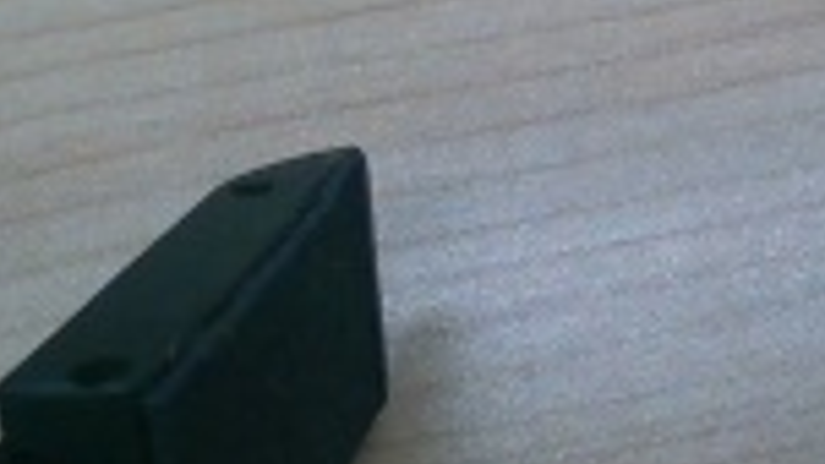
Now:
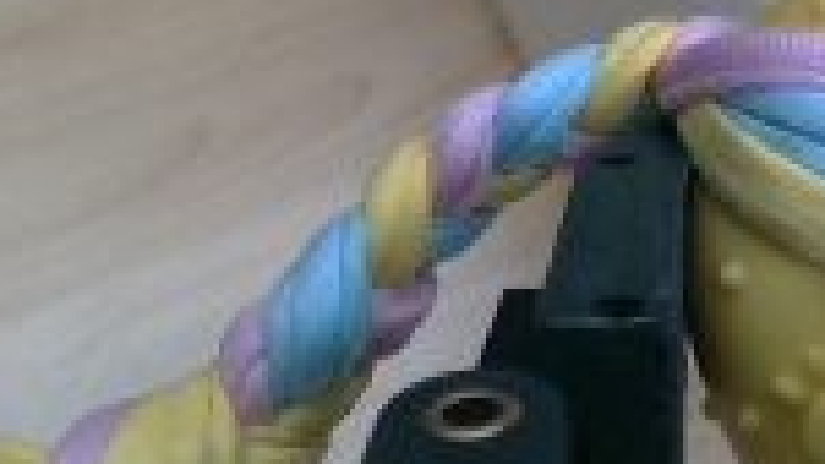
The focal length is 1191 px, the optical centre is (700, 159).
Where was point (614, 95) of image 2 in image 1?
moved
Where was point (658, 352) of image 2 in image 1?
on the gripper
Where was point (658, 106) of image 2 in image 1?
moved
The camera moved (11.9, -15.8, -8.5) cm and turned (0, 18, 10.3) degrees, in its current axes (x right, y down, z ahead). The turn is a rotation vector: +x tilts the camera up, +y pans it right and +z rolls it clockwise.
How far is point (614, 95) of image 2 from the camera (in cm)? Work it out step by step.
In image 1: it moved, so can't triangulate
Depth ≈ 10.1 cm
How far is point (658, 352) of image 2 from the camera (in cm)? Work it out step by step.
In image 1: it moves with the camera, so can't triangulate
Depth ≈ 7.4 cm
